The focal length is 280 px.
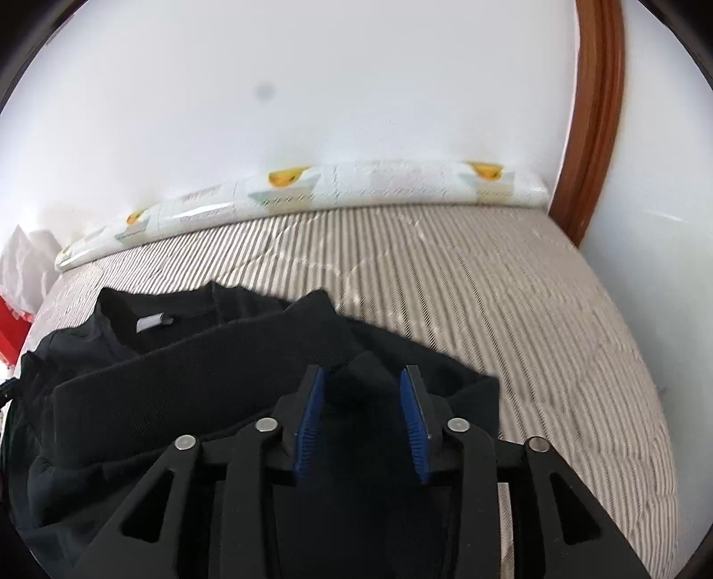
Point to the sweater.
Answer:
(187, 370)

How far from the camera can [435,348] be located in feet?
0.596

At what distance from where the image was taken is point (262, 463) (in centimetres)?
6.1

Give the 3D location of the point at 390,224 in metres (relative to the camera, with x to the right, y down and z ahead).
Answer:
(0.028, -0.081, 0.274)

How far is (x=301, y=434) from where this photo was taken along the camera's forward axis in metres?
0.074

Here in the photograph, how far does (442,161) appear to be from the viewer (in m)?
0.297

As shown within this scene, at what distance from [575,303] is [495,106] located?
0.249 m

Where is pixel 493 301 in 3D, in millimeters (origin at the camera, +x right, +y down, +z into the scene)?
(105, -2, 205)

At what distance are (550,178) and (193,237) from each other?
50.1 centimetres

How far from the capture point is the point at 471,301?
206 millimetres

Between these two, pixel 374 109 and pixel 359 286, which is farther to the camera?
pixel 374 109

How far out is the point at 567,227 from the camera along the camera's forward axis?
347mm

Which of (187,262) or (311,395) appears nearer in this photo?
(311,395)

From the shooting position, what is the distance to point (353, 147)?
0.288 meters

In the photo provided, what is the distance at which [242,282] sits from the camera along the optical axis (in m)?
0.233

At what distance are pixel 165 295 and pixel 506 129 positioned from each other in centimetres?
43.2

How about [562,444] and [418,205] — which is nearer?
[562,444]
